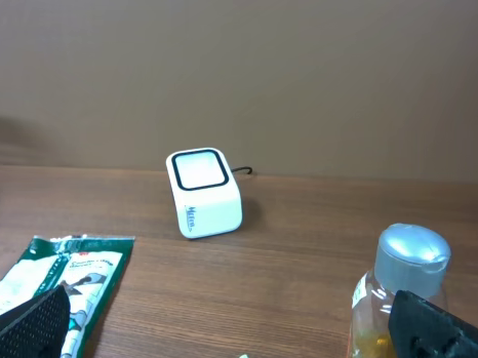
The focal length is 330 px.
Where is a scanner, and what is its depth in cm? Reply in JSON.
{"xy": [203, 193], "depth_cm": 44.2}
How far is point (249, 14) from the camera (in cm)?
52.7
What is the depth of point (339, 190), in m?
0.56
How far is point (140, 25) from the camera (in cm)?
56.9
